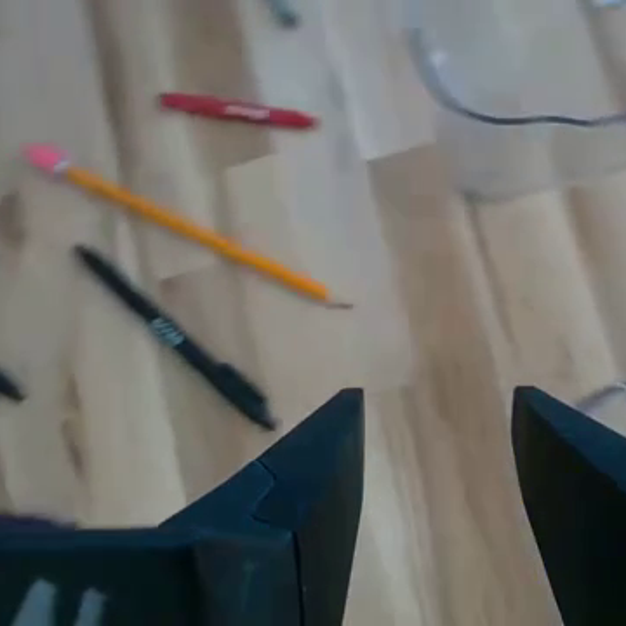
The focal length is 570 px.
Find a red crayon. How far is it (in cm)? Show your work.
Location: (239, 113)
Endpoints: (160, 99), (316, 123)
Apparent span = sqrt((316 - 160)^2 + (123 - 99)^2) = 158 px
Physical span ≈ 9.0 cm
Distance from the camera = focal length * physical span / apparent span = 570 * 9.0 / 158 = 32.5 cm
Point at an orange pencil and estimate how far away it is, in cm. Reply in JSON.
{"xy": [181, 221], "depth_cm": 30.1}
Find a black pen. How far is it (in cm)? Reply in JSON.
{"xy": [173, 336], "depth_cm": 29.3}
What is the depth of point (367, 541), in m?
0.28
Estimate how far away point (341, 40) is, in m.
0.31
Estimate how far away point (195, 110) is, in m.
0.31
